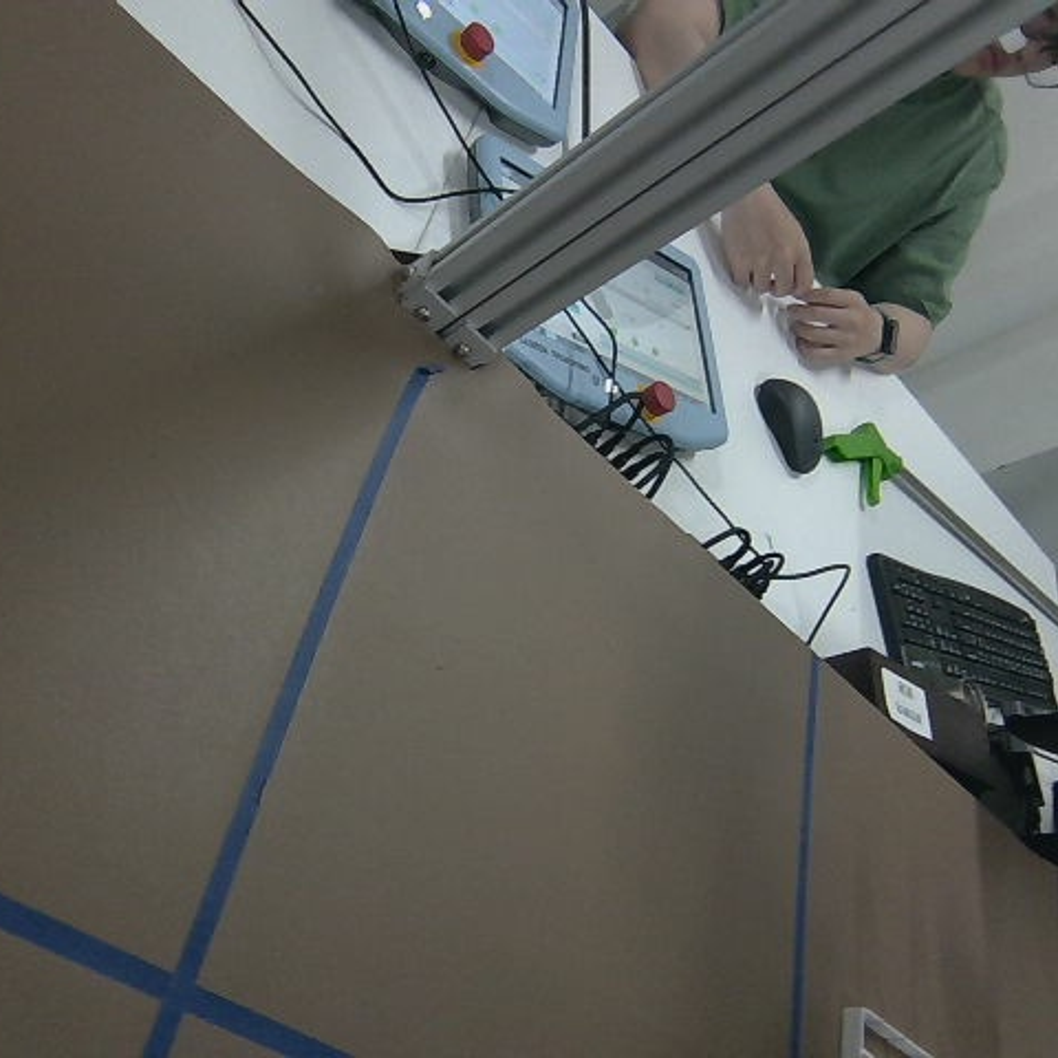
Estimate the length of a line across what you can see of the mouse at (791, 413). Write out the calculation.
Real span ≈ 10.1 cm
Opposite edges: (773, 378), (816, 463)
Span in pixels = √((816 − 773)² + (463 − 378)²) = 95 px
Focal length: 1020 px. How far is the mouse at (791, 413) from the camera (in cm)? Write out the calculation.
Depth = focal length × real span ÷ span in pixels = 1020 × 10.1 ÷ 95 = 108.4 cm
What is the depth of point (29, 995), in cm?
34.5
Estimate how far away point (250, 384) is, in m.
0.50
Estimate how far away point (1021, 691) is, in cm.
127.5
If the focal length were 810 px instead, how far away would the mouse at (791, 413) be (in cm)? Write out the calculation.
Depth = focal length × real span ÷ span in pixels = 810 × 10.1 ÷ 95 = 86.1 cm
